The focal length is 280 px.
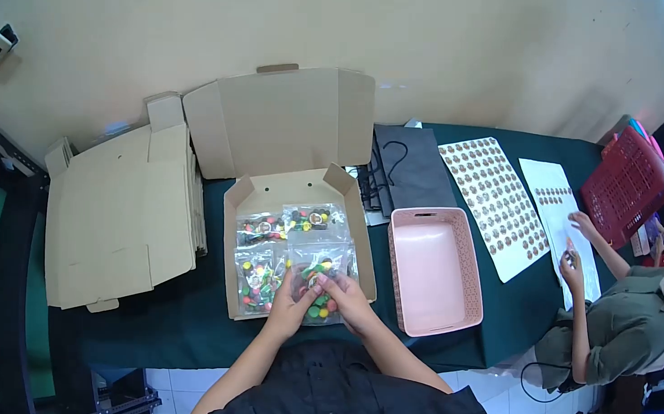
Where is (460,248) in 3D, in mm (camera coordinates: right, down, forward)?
(367, 113, 723)

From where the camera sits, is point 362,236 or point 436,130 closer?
point 362,236

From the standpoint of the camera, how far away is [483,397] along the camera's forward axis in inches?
46.70

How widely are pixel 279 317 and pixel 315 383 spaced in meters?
0.142

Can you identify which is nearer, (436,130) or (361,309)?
(361,309)

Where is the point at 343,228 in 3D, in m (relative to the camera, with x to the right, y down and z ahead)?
(0.030, 0.058, 0.738)

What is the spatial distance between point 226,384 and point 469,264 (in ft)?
2.135

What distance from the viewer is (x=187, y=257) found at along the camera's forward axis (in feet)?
1.527

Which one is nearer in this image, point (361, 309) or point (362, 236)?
point (361, 309)

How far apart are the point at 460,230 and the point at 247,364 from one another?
0.641 metres

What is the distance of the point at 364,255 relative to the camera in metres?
0.646

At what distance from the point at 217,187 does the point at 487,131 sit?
1.001 metres

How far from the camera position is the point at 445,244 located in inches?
29.44

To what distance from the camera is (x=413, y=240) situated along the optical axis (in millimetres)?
760

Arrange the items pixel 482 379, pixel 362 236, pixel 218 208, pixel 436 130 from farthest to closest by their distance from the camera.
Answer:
pixel 482 379 → pixel 436 130 → pixel 218 208 → pixel 362 236

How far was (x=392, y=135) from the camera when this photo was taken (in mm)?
836

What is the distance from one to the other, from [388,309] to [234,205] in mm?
493

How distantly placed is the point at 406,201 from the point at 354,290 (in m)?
0.379

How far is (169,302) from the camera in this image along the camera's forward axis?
1.962ft

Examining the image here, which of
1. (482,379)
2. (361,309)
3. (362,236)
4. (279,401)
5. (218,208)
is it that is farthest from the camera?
(482,379)

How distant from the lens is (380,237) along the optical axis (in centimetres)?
76.0

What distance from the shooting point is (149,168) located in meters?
0.540

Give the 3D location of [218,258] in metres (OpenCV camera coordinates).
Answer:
(-0.297, 0.132, 0.676)
